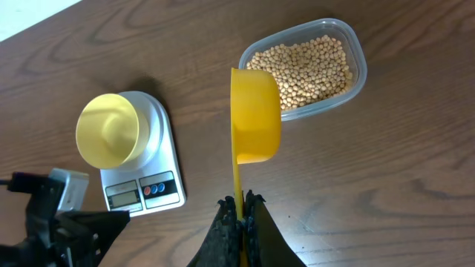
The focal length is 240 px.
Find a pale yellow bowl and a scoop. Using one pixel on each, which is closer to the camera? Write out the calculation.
Pale yellow bowl: pixel (113, 132), depth ~ 42.0 cm
Scoop: pixel (254, 114), depth ~ 11.6 cm
Comparison: 11.6 < 42.0
Closer: scoop
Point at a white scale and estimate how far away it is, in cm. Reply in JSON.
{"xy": [142, 185], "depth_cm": 42.0}
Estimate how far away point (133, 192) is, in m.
0.42
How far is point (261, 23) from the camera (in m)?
0.42
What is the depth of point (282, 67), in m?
0.34
